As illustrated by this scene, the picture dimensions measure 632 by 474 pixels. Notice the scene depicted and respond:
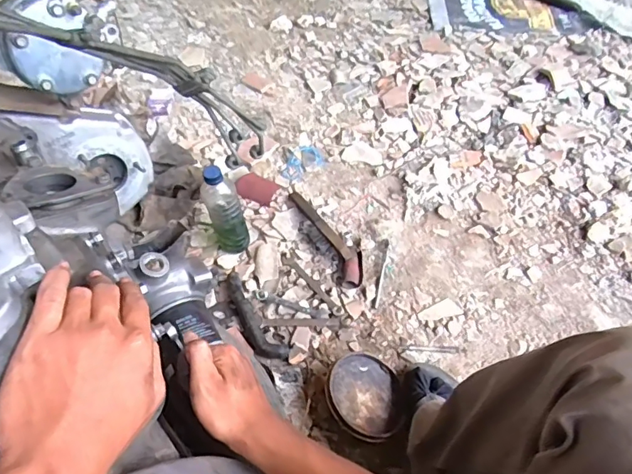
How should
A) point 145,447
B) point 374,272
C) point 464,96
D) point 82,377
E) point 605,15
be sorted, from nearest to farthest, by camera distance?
point 82,377 < point 145,447 < point 374,272 < point 464,96 < point 605,15

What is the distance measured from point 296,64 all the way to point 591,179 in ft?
2.62

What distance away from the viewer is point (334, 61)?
137.0 cm

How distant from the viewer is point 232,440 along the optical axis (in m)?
0.42

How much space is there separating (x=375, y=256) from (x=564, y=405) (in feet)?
2.18

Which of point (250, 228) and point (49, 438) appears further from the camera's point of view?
point (250, 228)

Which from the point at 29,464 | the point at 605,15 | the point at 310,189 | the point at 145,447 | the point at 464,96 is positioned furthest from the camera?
the point at 605,15

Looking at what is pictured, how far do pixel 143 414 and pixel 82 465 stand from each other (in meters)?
0.04

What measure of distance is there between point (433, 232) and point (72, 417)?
82.7 centimetres

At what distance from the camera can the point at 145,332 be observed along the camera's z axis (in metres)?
0.33

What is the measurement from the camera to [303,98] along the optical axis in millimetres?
1275

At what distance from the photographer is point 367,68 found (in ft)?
4.33

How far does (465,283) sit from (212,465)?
0.65 m

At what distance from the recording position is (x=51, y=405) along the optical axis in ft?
0.93

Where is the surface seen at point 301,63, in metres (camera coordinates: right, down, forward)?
(-0.041, -0.483, 1.370)

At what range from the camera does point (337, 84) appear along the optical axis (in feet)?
4.26

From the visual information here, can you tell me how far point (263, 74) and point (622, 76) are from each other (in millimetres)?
906

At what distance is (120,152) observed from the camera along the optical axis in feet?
2.42

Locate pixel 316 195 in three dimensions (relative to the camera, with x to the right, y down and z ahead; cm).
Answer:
(0.2, -9.3, 109.8)

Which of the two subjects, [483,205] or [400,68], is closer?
[483,205]

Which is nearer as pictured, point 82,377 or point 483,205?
point 82,377

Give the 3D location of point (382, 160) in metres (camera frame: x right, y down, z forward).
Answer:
(0.154, -0.177, 1.147)

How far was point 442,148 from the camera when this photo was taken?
3.763ft
